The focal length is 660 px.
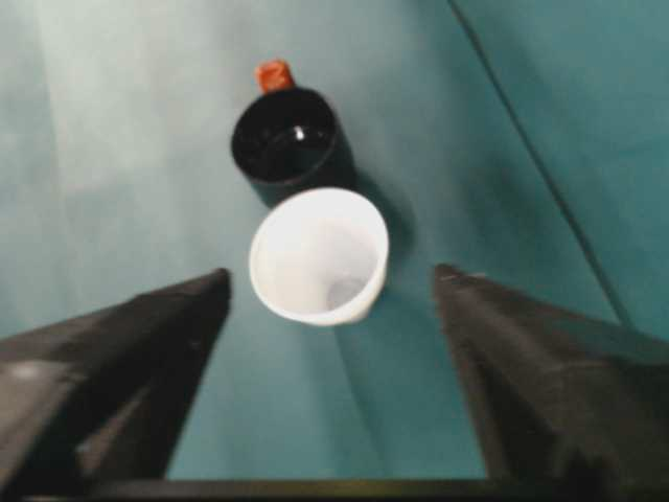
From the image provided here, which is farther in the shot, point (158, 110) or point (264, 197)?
point (158, 110)

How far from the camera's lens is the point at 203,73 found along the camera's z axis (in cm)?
53.4

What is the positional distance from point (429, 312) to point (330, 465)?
111 millimetres

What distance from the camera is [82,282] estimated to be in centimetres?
48.3

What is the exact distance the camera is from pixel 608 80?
44.5cm

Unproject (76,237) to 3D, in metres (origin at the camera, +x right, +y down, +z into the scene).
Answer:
(-0.208, -0.034, 0.500)

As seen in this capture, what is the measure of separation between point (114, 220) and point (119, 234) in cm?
1.5

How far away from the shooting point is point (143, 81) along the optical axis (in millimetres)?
547

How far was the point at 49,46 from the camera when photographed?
0.59 metres

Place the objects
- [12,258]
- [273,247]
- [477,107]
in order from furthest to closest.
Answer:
1. [12,258]
2. [477,107]
3. [273,247]

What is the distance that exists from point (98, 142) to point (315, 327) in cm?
25.6

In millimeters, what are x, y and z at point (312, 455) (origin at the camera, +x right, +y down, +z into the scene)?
(-22, 105, 395)

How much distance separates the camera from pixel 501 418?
10.2 cm

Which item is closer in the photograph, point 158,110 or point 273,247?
point 273,247

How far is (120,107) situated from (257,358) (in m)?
0.26

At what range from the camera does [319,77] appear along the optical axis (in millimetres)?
504

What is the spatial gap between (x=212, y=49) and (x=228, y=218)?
16.5 cm

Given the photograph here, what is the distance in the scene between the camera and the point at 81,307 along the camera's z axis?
0.47 m

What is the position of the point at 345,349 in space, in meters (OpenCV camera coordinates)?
(-0.002, 0.043, 0.415)

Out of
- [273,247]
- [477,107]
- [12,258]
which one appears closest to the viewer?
[273,247]

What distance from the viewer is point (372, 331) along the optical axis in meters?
0.41

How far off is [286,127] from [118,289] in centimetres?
16.8

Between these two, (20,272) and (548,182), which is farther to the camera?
(20,272)
